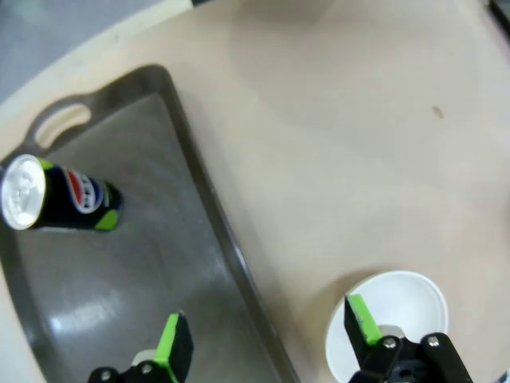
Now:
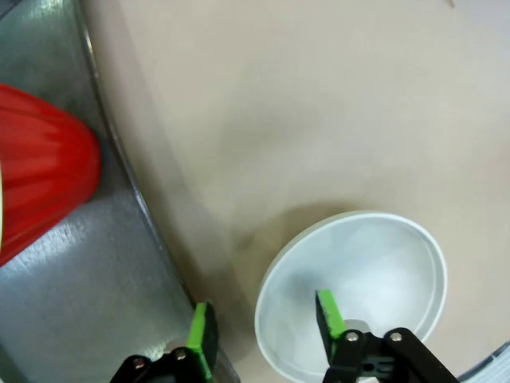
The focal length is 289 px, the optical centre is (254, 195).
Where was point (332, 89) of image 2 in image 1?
[363, 194]
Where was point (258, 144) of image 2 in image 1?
[318, 235]
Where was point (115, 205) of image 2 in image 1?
[219, 279]
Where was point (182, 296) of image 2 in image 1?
[266, 343]
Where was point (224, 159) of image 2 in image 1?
[297, 246]
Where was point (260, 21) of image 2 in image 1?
[314, 150]
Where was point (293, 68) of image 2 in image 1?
[338, 182]
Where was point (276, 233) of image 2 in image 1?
[332, 293]
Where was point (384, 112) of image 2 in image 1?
[397, 204]
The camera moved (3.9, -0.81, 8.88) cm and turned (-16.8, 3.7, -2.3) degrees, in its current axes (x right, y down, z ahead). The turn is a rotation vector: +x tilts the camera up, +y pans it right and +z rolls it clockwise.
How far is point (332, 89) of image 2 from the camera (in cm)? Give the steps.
Same point in image 1: (363, 194)
Lens distortion: too large to triangulate
Depth ~ 16.3 cm
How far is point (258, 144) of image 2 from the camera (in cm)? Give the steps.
Same point in image 1: (318, 235)
Lens distortion: small
With the camera's turn undone = (318, 235) rotated by (16.8, -3.7, 2.3) degrees = (299, 152)
Disparity in x = 299 - 258 = 41 px
Pixels from centre = 299 - 254 = 45 px
Depth = (focal length * move right - pixels from centre * move ahead) / disparity = (289 * 3.9 - 45 * 8.88) / 41 = (1127.1 - 399.6) / 41 = 727.5 / 41 = 17.7 cm
